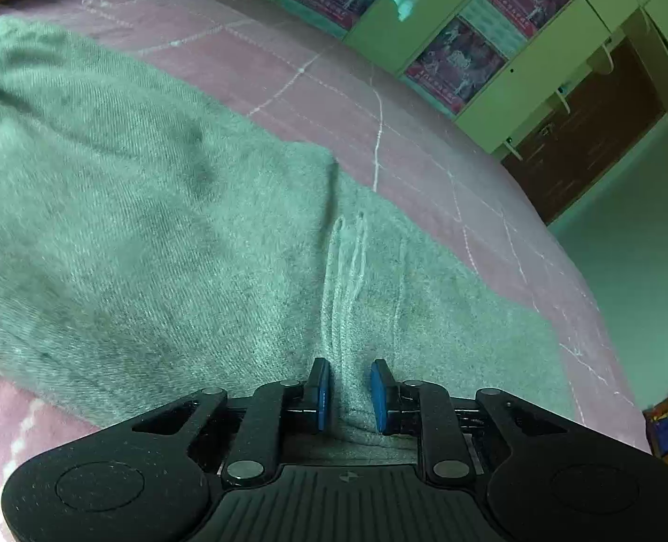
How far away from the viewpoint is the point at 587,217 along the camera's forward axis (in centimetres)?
253.3

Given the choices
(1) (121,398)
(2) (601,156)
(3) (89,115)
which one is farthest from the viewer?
(2) (601,156)

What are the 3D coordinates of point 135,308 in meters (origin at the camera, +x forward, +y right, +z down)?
(0.122, -0.078, 0.014)

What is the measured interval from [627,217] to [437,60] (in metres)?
2.055

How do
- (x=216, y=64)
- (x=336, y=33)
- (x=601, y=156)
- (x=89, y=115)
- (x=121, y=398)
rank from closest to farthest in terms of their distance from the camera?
(x=121, y=398), (x=89, y=115), (x=216, y=64), (x=336, y=33), (x=601, y=156)

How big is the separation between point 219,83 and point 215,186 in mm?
193

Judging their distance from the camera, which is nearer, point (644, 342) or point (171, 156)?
point (171, 156)

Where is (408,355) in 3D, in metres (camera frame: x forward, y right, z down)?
(0.190, 0.042, 0.047)

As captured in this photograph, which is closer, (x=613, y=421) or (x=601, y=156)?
(x=613, y=421)

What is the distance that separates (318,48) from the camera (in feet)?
2.260

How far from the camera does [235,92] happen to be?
0.323 metres

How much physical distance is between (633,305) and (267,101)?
2.757 metres

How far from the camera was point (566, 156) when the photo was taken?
234.6 cm

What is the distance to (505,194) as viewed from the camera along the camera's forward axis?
877mm

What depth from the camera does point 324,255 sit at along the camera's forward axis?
0.694ft

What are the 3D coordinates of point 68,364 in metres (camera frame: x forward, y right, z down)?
(0.094, -0.093, 0.031)

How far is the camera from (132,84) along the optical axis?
0.650 feet

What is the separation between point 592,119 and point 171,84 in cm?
308.1

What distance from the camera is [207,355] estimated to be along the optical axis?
0.426 feet

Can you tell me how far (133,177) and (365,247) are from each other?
15.2cm

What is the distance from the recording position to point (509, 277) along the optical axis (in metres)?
0.449

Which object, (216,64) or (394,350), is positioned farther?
(216,64)

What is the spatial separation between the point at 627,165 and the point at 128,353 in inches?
140.92
